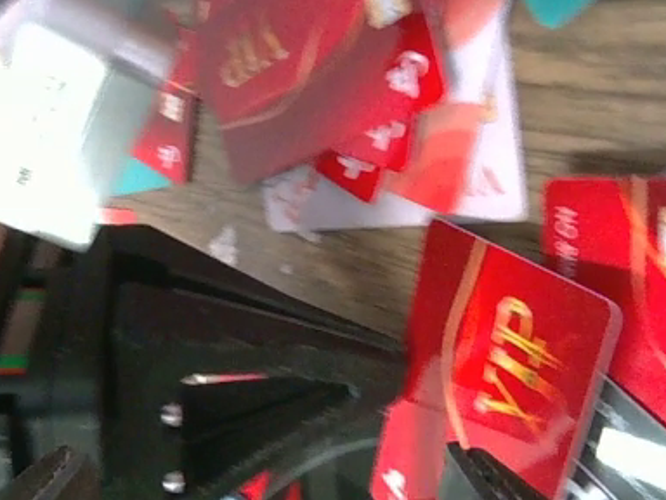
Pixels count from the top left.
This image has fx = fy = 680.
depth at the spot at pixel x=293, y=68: 18.7 centimetres.
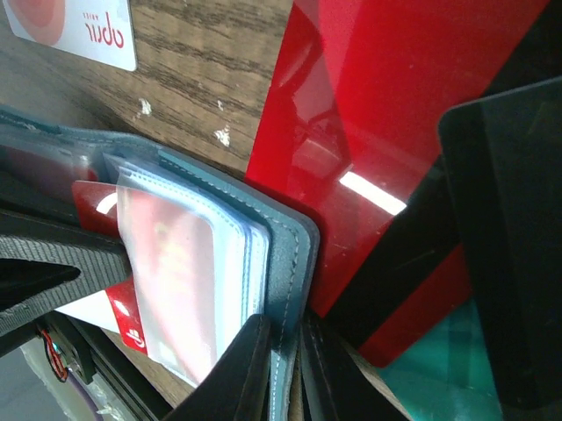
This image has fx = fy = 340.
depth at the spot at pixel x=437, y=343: 7.0 centimetres.
